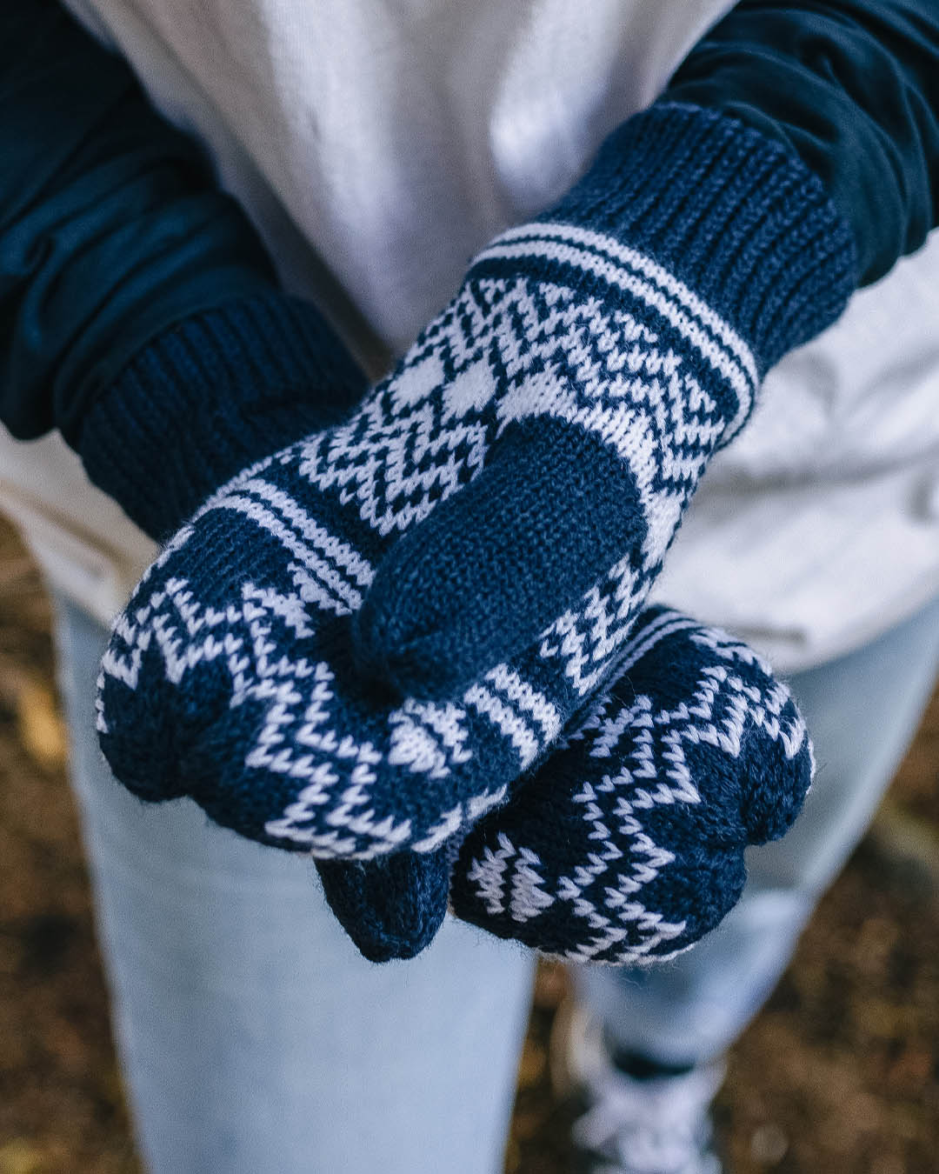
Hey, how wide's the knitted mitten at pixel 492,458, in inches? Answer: About 3.7in
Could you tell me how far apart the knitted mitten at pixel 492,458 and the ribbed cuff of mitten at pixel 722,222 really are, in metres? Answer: About 0.106m
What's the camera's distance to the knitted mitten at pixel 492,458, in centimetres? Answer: About 48.9cm
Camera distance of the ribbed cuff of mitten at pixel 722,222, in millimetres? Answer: About 525mm
